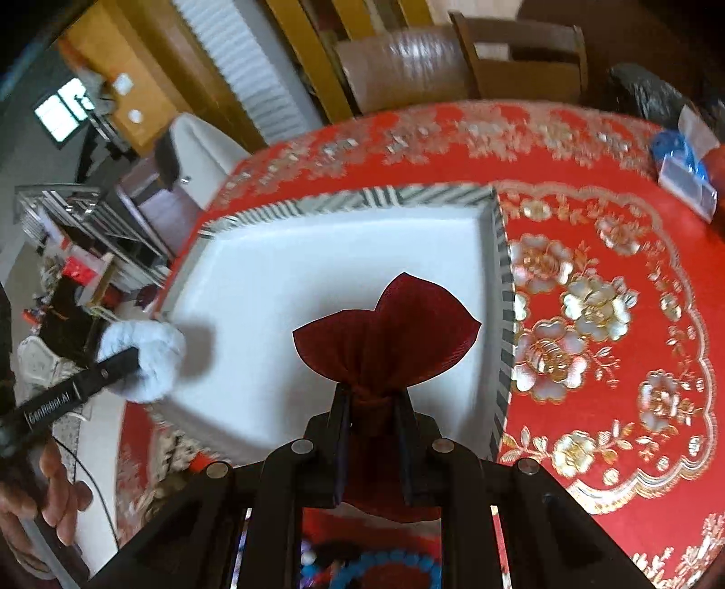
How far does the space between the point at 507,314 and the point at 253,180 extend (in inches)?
16.96

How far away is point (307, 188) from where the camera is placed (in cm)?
31.8

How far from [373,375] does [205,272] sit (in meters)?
0.289

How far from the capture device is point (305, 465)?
69 mm

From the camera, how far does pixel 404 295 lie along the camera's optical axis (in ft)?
0.411

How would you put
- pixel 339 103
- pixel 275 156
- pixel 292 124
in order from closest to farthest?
1. pixel 275 156
2. pixel 339 103
3. pixel 292 124

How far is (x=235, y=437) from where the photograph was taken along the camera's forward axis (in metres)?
0.191

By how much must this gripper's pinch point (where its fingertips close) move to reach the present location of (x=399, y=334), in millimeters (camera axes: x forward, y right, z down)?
(-10, 13, -31)

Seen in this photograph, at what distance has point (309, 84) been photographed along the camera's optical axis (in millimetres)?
753

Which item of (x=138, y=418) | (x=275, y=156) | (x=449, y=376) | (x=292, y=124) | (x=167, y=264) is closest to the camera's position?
(x=449, y=376)

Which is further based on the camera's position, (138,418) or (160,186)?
(160,186)

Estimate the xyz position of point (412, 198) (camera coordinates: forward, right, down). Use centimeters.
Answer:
(21.0, 3.8, -10.1)

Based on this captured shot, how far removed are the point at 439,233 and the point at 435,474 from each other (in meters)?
0.192

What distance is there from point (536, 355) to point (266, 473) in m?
0.165

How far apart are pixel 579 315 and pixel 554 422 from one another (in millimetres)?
77

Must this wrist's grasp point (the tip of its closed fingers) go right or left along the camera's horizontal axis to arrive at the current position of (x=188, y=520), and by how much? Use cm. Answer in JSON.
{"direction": "left", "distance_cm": 4.4}

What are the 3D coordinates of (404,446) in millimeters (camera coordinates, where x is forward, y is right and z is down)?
(78, 12, 37)

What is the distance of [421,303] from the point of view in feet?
0.401

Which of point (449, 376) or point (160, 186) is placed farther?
point (160, 186)

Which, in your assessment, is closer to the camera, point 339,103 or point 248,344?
point 248,344

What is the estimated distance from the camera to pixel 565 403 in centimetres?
13.5

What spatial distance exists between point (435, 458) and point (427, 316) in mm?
64

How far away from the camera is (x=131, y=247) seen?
60.25 inches

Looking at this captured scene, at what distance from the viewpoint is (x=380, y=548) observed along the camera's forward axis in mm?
129

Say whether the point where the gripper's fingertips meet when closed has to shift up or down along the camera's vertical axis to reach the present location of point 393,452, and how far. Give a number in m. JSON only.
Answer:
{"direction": "down", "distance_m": 0.017}

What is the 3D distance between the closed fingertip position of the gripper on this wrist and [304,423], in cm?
7.4

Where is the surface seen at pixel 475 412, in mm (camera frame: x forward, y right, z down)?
(148, 64, 52)
